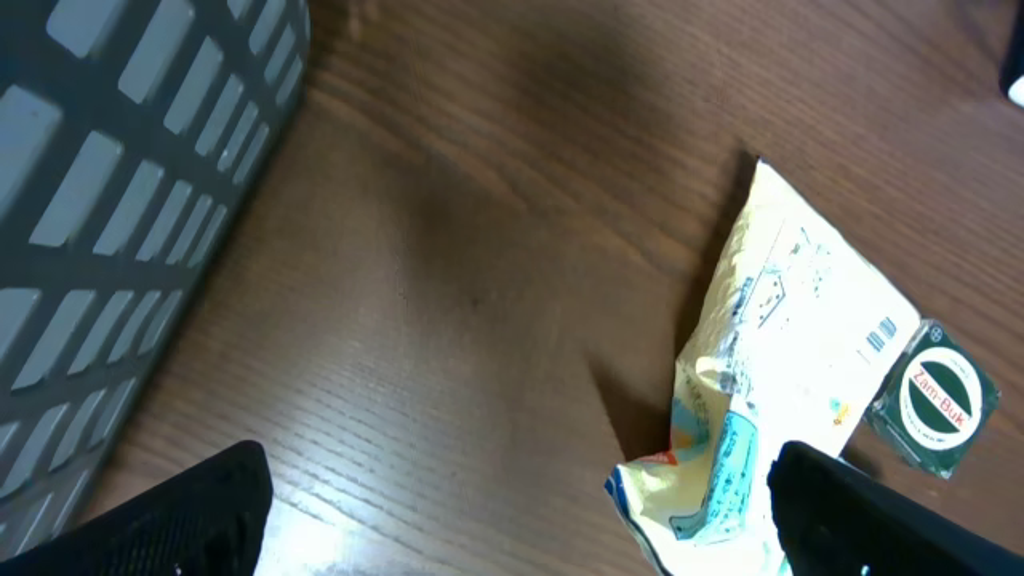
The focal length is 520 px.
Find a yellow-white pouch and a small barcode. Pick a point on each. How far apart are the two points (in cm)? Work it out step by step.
Yellow-white pouch: pixel (808, 320), depth ≈ 24.8 cm
Small barcode: pixel (880, 336), depth ≈ 26.3 cm
Gap across the image ≈ 4.7 cm
Depth gap = 26.3 - 24.8 = 1.5 cm
Distance = √(gap across the image² + depth gap²) = √(4.7² + 1.5²) = 4.9 cm
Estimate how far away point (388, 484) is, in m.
0.255
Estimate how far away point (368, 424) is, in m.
0.255
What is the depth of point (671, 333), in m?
0.285
